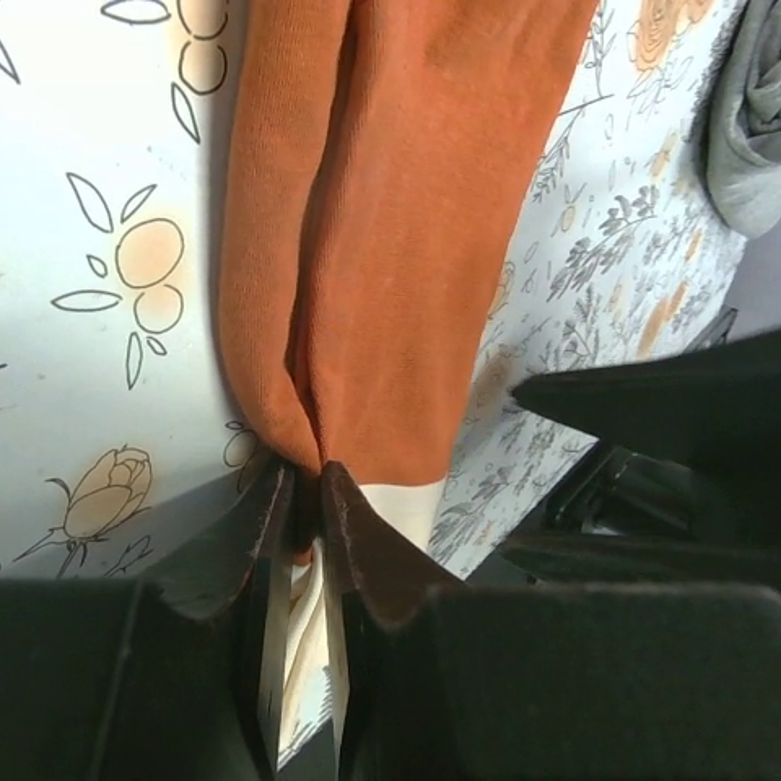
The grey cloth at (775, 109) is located 11.1 inches from the end effector's fingertips.
